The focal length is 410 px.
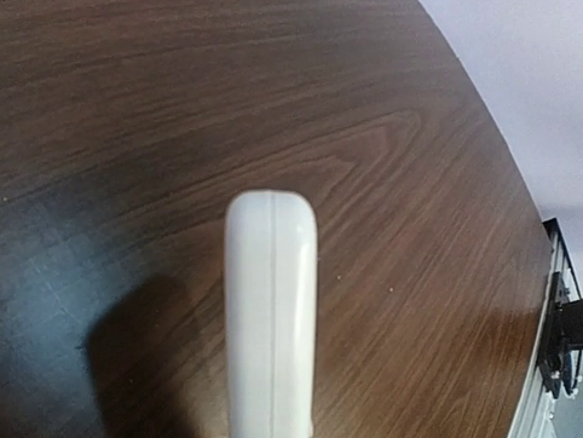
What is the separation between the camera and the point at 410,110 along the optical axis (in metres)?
0.346

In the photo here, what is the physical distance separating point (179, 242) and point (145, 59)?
0.094 m

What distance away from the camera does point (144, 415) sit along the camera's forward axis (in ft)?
0.415

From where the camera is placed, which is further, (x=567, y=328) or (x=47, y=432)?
(x=567, y=328)

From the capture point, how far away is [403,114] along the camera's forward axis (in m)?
0.334

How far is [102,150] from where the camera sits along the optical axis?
0.152m

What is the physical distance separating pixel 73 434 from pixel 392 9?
0.496 meters

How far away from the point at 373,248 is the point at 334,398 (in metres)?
0.094

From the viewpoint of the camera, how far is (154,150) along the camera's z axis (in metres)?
0.168

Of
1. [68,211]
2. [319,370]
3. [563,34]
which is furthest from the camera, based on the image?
[563,34]

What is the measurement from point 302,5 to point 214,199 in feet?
0.677

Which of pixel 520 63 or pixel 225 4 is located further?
pixel 520 63

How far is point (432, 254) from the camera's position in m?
0.285

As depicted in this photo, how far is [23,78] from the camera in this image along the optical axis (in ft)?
0.452

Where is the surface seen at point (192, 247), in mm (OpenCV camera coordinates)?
(-41, 12, 164)

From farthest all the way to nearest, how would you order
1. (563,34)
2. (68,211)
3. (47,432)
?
(563,34), (68,211), (47,432)

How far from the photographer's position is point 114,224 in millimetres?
145

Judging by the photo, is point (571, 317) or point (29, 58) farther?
point (571, 317)

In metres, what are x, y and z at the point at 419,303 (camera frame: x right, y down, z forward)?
(0.084, 0.054, 0.255)

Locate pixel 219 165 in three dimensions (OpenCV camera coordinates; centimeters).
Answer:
(-3.4, -2.5, 18.8)

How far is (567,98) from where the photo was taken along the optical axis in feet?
1.648

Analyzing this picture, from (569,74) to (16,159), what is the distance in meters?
0.658

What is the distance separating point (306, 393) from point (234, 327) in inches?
0.74
